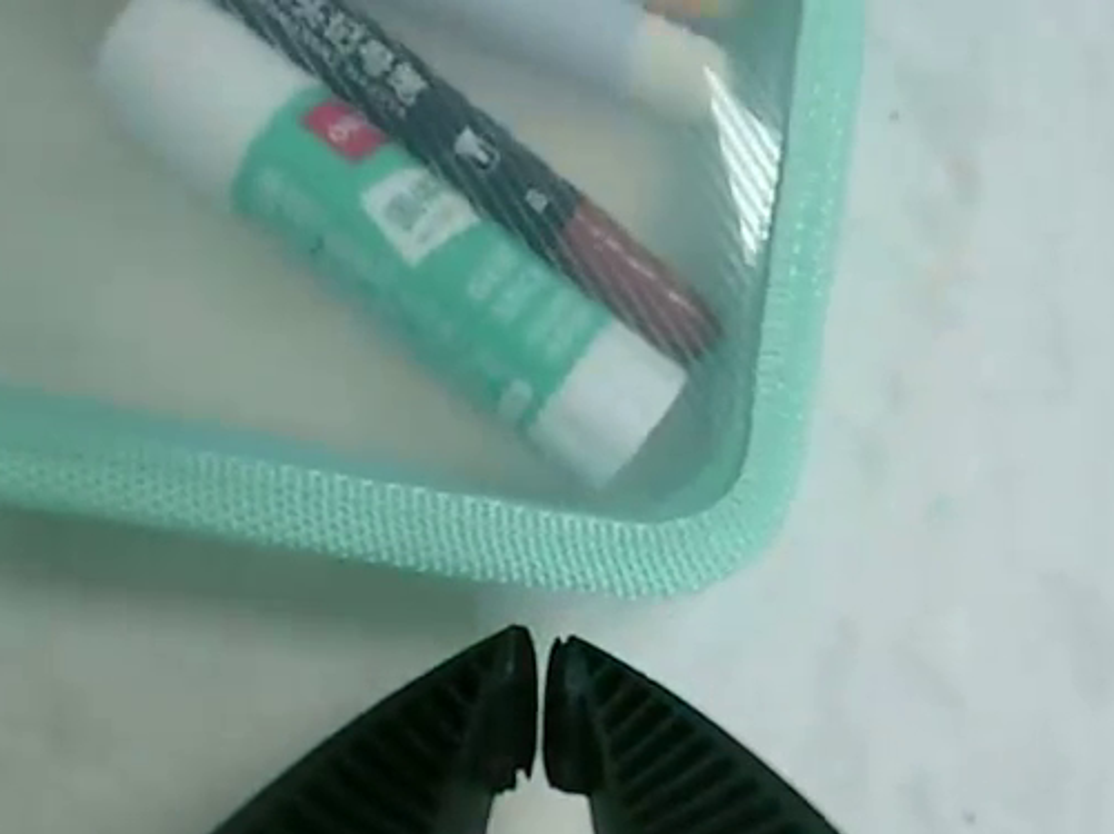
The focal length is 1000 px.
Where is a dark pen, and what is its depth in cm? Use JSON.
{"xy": [510, 190], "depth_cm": 15.9}
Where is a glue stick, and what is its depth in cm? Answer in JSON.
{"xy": [388, 245], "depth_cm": 15.4}
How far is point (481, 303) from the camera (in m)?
0.155
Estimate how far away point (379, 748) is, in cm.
11.3
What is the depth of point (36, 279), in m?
0.158
